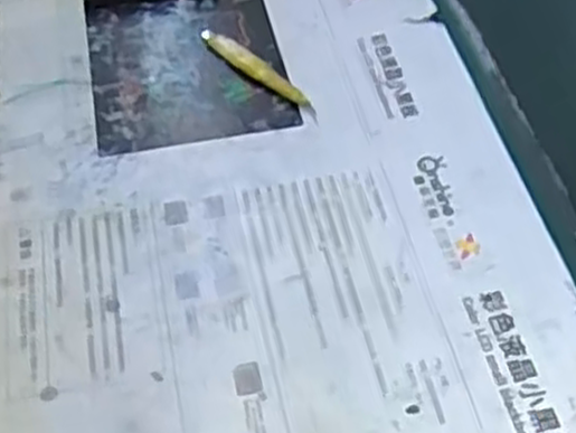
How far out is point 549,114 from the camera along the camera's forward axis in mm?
1232

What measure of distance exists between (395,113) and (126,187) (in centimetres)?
19.8

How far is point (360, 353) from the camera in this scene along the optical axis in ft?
1.66

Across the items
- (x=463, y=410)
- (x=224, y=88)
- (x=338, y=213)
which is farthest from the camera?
(x=224, y=88)

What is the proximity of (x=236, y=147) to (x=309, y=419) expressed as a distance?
21.7cm

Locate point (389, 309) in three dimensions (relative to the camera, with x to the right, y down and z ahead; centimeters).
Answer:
(6.0, 5.5, 52.3)

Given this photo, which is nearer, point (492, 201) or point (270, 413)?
point (270, 413)

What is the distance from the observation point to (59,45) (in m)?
0.69

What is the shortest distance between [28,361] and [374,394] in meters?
0.20

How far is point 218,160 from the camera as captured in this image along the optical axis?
0.61 metres

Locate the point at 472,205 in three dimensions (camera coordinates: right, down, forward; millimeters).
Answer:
(119, -7, 576)

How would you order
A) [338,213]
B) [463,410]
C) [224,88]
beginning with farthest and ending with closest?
1. [224,88]
2. [338,213]
3. [463,410]

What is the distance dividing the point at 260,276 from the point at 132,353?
9.2cm

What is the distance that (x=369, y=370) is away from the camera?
49.6cm

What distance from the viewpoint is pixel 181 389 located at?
1.605 ft

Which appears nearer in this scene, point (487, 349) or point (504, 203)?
point (487, 349)

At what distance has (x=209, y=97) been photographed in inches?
25.66

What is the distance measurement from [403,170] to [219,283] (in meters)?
0.15

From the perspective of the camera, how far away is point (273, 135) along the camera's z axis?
62.2 centimetres

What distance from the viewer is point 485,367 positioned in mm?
494

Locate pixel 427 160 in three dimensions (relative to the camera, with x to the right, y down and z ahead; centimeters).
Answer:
(9.3, -3.7, 59.6)

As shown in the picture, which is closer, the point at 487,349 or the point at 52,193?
the point at 487,349

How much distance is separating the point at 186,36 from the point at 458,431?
388mm
